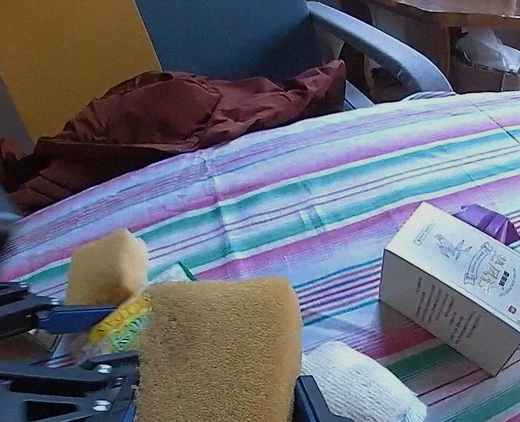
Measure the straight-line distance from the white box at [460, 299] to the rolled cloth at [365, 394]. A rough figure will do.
0.07 m
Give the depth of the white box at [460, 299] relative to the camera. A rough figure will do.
0.18 m
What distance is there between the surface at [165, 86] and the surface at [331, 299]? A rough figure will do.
0.38 m
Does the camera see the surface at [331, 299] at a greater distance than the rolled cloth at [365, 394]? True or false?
true
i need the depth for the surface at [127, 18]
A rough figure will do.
0.73 m
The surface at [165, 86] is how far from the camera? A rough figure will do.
0.49 m
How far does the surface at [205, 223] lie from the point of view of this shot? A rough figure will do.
0.32 m
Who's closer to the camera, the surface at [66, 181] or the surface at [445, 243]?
the surface at [445, 243]
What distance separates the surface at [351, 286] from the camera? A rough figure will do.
0.25 m
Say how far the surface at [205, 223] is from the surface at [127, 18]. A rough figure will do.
0.67 m
